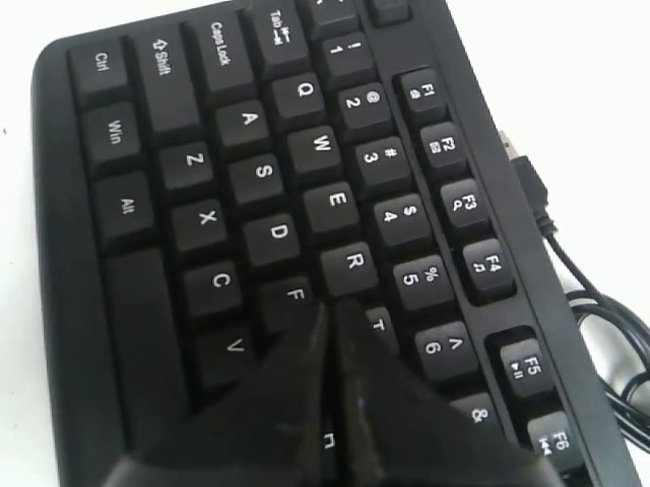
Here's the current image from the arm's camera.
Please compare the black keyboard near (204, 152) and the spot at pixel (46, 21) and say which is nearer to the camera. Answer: the black keyboard near (204, 152)
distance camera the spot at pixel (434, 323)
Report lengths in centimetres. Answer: 14 cm
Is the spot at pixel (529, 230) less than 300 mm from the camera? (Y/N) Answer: Y
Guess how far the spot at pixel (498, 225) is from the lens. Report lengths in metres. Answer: 0.15 m
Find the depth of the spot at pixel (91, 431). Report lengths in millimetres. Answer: 131 mm
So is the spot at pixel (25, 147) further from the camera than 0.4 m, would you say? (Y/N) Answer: N
